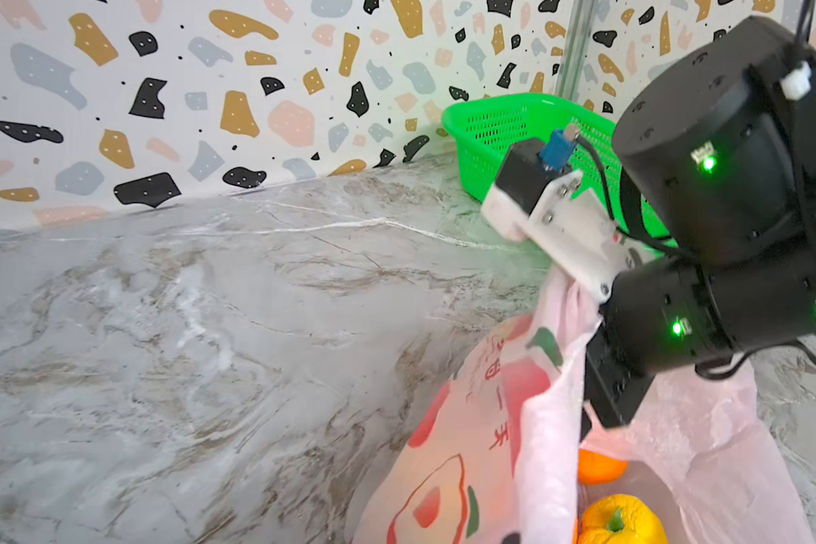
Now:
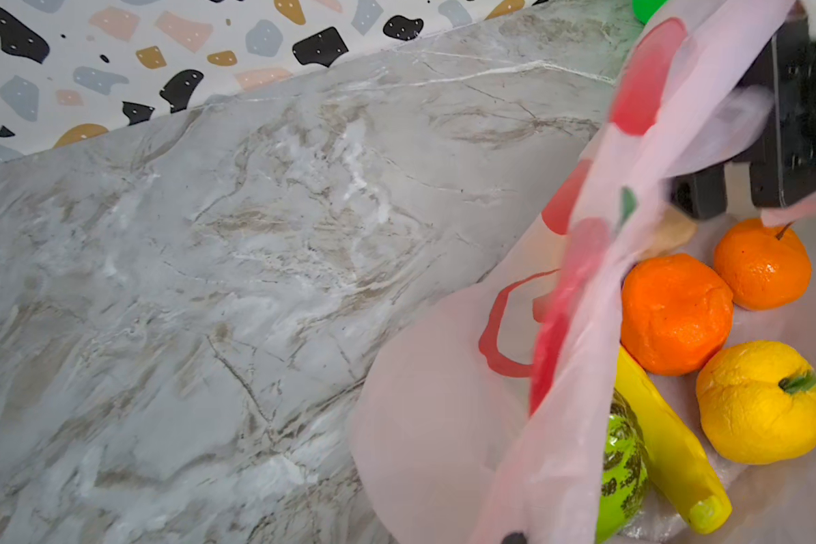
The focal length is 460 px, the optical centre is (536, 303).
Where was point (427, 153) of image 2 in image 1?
[272, 299]
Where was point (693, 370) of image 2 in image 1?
hidden
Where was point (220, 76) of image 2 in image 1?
[12, 211]
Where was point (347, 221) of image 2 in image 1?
[182, 369]
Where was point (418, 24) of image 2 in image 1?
[261, 175]
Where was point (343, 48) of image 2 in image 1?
[174, 191]
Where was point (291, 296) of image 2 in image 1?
[109, 456]
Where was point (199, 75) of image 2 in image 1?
out of view
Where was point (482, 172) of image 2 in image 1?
[330, 317]
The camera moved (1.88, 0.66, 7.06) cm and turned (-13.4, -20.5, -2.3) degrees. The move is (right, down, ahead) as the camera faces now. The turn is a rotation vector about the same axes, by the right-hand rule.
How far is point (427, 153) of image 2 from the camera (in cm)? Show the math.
Match in image 1: (272, 299)
Lens distortion: small, but non-square pixels can throw off triangulation
Depth by eye ≈ 43.2 cm
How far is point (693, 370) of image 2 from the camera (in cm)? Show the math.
Match in image 1: hidden, so can't triangulate
Depth by eye ≈ 28.1 cm
